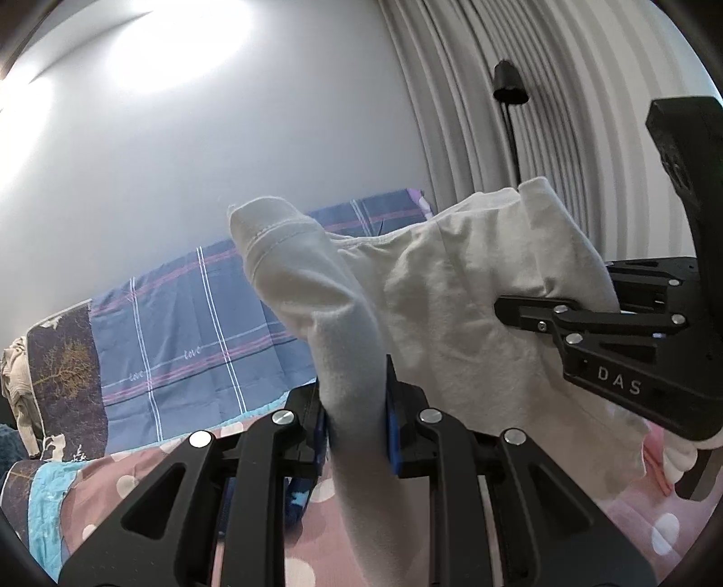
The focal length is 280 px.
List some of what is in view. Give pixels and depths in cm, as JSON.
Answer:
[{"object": "cream-white soft cotton garment", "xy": [457, 316], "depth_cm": 14.6}]

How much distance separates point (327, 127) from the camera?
3.568 feet

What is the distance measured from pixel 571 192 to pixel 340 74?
1168 millimetres

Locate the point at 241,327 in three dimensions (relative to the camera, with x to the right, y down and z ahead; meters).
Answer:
(-0.370, 0.106, 0.822)

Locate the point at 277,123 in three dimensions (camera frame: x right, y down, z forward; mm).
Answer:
(-348, -735, 1001)

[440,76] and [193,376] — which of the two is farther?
[440,76]

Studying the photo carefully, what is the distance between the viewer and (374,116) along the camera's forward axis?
116.4 cm

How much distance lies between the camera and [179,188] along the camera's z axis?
882 millimetres

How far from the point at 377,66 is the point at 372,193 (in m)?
0.763

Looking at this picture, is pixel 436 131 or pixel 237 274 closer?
pixel 237 274

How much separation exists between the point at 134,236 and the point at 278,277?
1153mm

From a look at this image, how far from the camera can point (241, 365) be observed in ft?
2.555

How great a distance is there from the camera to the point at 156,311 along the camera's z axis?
2.537ft

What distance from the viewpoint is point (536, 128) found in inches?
28.55

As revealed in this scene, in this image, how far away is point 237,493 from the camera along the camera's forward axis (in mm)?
44

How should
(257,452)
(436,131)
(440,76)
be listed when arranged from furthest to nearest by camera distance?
1. (436,131)
2. (440,76)
3. (257,452)

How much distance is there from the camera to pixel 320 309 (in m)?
0.089

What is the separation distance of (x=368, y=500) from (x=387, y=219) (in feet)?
3.512
